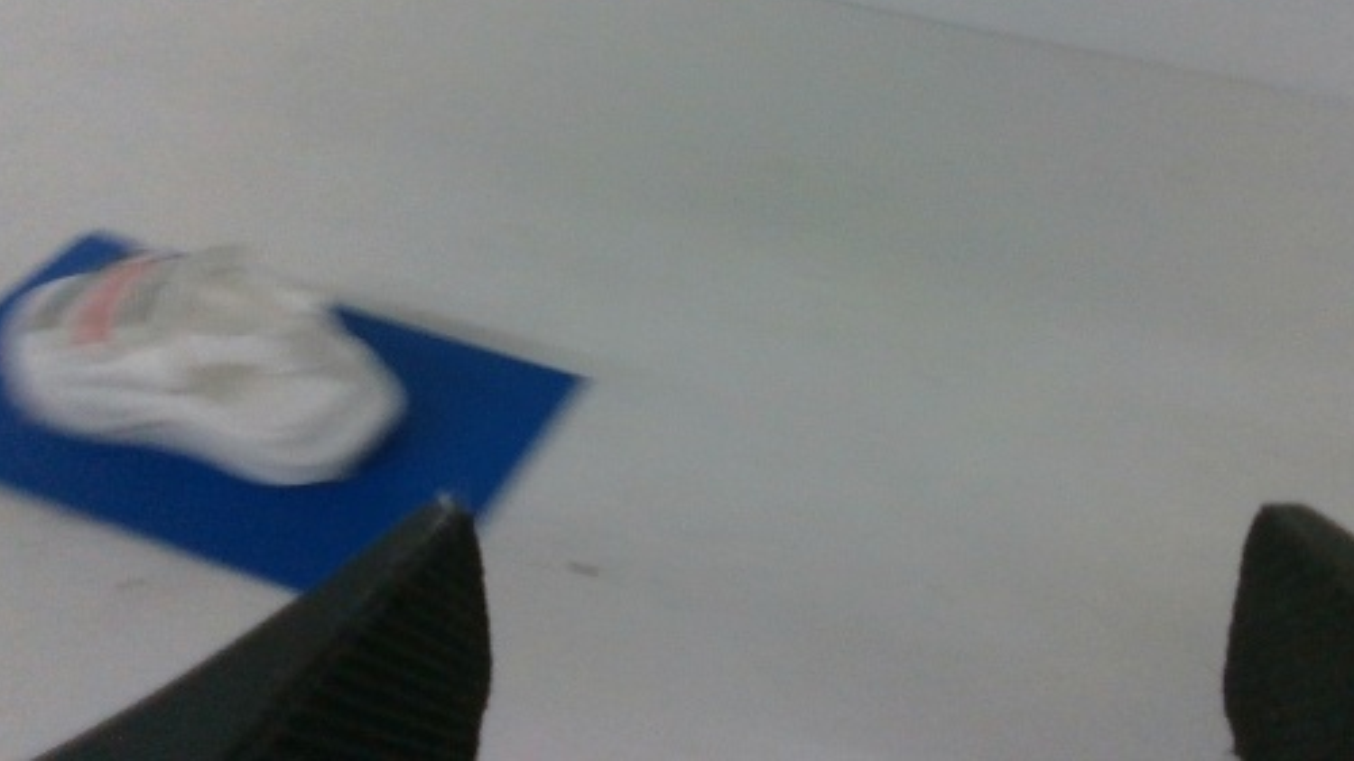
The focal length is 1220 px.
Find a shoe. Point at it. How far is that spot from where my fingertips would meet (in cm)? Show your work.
Where the fingertips would meet: at (851, 610), depth ≈ 11.9 cm
Shoe: at (185, 361), depth ≈ 34.4 cm
Forward = object depth − fingertip depth = 34.4 − 11.9 = 22.5 cm
Right of the fingertips ≈ -17.2 cm
Down from the fingertips ≈ -0.9 cm
Distance = √(forward² + right² + down²) = √(22.5² + (-17.2)² + (-0.9)²) = 28.3 cm
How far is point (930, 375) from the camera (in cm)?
41.6
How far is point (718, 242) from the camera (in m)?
0.464
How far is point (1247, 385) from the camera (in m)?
0.423
